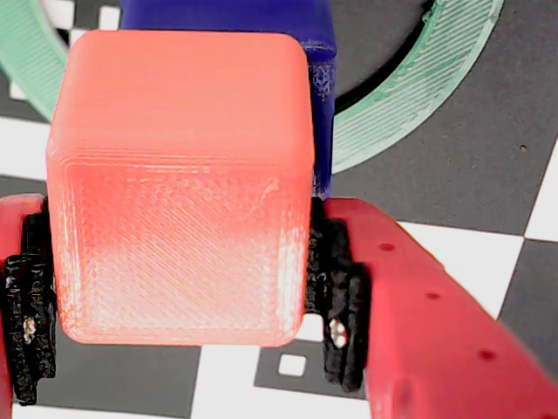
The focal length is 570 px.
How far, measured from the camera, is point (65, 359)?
0.11 metres

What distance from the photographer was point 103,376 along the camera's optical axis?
111 mm

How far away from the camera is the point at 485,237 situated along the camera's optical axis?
9.9cm

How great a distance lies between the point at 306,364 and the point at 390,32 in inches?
2.50

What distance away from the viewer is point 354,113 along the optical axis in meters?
0.09

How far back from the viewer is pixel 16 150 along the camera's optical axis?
0.293ft

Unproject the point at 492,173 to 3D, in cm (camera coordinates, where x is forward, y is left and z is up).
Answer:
(9.3, -3.2, 0.5)

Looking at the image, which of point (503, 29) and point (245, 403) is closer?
point (503, 29)

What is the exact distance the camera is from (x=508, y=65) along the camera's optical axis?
0.280 ft

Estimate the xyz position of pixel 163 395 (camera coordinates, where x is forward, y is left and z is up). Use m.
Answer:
(0.113, 0.027, -0.038)

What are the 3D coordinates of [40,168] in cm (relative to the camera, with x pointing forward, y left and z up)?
(9.1, 4.2, 0.6)

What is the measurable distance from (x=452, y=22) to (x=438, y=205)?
0.03 metres

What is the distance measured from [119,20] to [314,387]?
0.250 feet

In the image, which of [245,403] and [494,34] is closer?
[494,34]

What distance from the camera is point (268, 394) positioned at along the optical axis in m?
0.11

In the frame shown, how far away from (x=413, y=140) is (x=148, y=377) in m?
0.07

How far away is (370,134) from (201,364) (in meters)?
0.06

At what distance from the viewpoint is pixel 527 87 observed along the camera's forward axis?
0.09m

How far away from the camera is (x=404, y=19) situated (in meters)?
0.08
